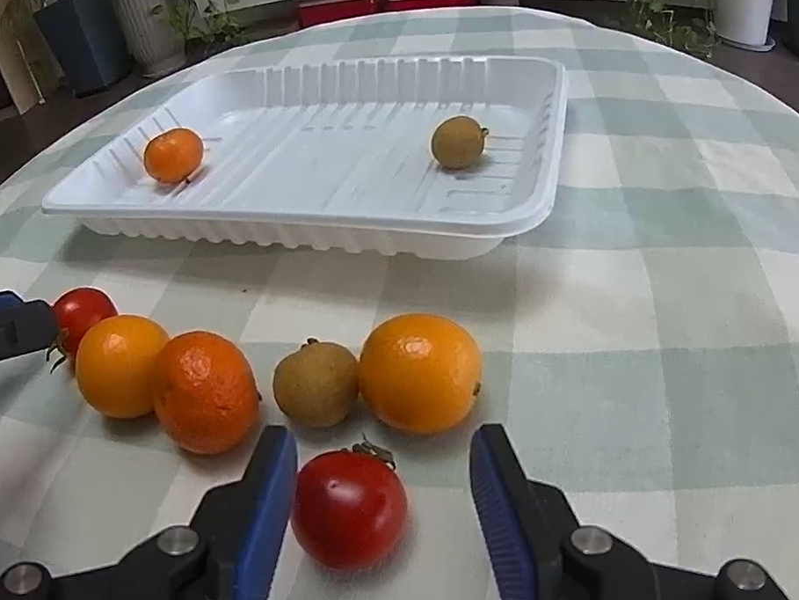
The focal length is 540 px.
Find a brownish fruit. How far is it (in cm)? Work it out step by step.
Location: (316, 383)
Endpoints: (315, 340), (315, 428)
Size in the image = 428 - 340 = 88 px
True size ≈ 2.7 cm
Depth = focal length · true size / size in the image = 540 · 2.7 / 88 = 16.6 cm
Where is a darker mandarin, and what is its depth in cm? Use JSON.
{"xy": [205, 390], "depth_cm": 14.9}
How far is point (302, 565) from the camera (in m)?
0.135
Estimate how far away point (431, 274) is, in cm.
21.4
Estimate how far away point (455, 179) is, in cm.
26.0
